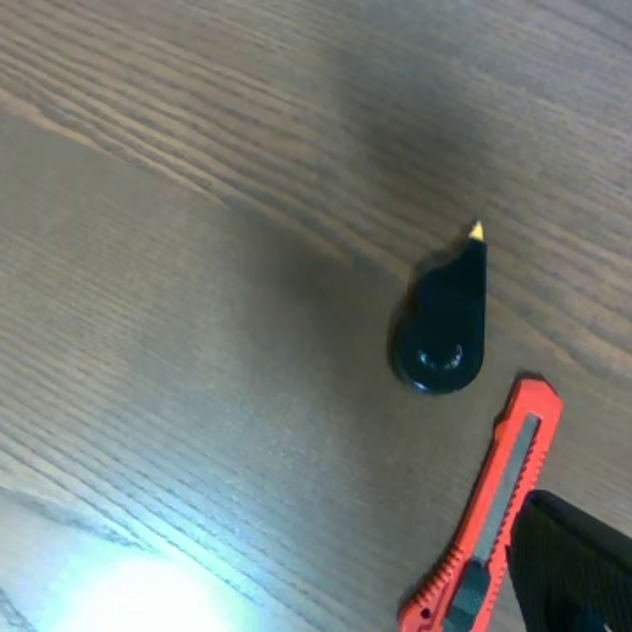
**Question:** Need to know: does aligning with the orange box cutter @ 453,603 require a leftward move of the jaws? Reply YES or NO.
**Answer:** NO

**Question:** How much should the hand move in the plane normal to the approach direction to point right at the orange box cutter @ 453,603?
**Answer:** 10.2 centimeters right, 17.2 centimeters down

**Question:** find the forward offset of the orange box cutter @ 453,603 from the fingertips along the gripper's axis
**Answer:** 11.5 centimeters

